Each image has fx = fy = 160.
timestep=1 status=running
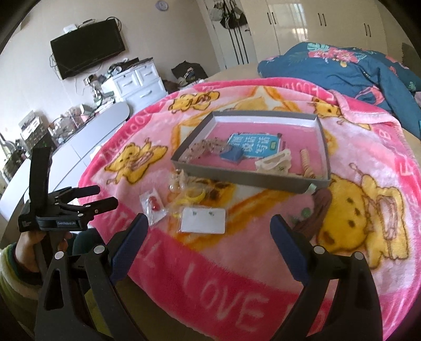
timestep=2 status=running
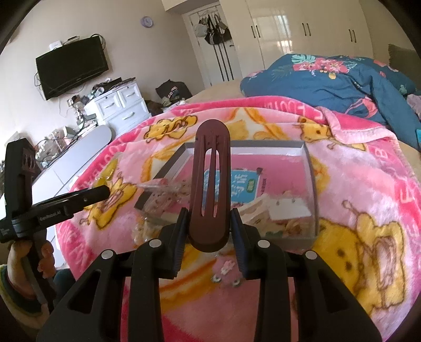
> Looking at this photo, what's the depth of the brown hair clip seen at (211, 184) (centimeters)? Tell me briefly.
About 12.3cm from the camera.
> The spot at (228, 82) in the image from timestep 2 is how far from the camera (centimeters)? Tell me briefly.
Maybe 140.8cm.
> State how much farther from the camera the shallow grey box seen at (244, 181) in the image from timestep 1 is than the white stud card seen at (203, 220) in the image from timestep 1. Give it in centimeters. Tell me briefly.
Around 4.4cm, I think.
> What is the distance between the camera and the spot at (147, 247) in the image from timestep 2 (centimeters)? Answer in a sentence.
I'd say 7.1cm.
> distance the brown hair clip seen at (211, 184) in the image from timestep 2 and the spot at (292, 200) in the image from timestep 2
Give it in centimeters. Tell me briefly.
15.1cm or so.
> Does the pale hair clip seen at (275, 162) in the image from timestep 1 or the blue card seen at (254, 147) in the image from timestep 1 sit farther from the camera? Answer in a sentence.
It would be the blue card.
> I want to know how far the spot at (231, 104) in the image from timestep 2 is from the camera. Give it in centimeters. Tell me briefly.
61.5cm or so.
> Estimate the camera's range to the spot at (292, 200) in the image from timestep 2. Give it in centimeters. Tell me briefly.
Around 21.0cm.
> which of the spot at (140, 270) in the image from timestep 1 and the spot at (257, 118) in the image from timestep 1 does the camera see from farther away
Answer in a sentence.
It's the spot at (257, 118) in the image from timestep 1.
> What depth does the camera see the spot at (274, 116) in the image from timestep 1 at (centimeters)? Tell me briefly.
About 38.5cm.
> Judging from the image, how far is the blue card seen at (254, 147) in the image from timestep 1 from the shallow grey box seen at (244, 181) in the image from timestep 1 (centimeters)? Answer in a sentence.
They're about 10.8cm apart.
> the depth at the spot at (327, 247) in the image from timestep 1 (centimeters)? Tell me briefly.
Roughly 15.5cm from the viewpoint.
